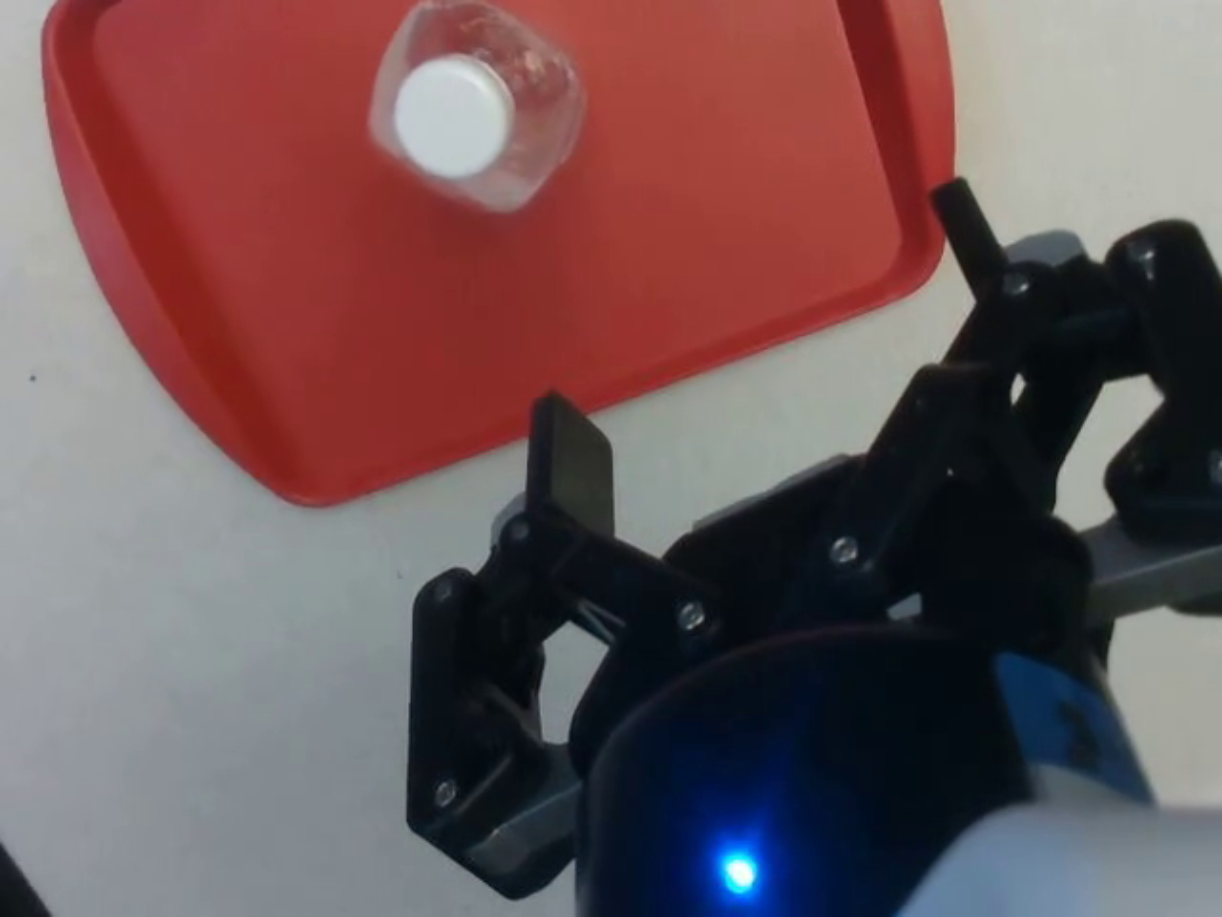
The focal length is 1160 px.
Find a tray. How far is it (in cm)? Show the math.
Pixel: (726, 211)
Opposite edges: (86, 253), (940, 253)
Apparent size = 940 - 86 = 854 px
Actual size ≈ 39.3 cm
Distance from the camera = focal length × actual size / apparent size = 1160 × 39.3 / 854 = 53.4 cm
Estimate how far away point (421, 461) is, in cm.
59.4
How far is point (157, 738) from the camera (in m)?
0.661
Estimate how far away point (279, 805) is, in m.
0.676
